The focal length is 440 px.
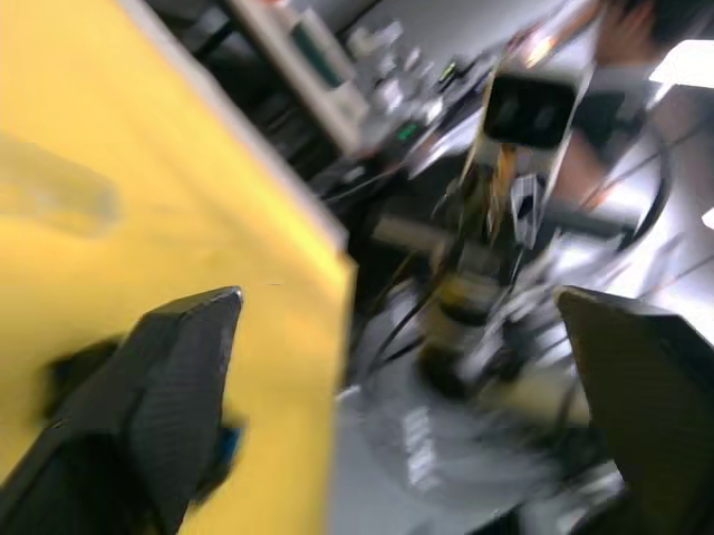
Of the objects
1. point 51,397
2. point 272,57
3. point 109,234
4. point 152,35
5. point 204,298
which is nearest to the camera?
point 204,298

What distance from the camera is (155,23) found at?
0.55m

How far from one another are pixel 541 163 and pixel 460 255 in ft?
0.21

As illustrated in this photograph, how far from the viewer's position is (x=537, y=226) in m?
0.22

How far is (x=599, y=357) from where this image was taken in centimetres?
8.4

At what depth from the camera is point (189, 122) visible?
467 mm

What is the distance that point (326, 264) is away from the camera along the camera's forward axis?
0.56 meters

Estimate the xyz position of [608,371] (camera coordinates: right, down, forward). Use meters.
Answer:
(0.047, 0.019, 0.081)

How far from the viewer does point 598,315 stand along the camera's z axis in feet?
0.28

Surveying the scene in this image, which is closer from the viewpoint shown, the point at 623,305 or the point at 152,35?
the point at 623,305

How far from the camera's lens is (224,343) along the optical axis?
9.1 centimetres

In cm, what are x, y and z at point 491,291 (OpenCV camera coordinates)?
(7.4, 1.3, 24.0)

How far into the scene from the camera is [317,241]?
0.58 meters

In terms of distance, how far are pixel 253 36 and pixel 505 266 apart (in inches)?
41.80

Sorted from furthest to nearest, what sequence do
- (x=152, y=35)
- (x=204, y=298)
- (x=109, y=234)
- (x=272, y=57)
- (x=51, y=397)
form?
(x=272, y=57)
(x=152, y=35)
(x=109, y=234)
(x=51, y=397)
(x=204, y=298)

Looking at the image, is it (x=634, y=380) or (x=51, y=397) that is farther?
(x=51, y=397)

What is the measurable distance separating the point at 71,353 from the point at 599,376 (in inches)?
8.87

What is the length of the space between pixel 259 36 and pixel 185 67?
59.7 centimetres

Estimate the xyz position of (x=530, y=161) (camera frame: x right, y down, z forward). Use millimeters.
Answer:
(89, -55, 223)

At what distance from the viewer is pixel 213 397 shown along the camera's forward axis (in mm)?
83

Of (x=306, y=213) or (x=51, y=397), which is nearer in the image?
(x=51, y=397)

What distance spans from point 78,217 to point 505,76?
0.25 meters

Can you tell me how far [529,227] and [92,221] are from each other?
256 mm
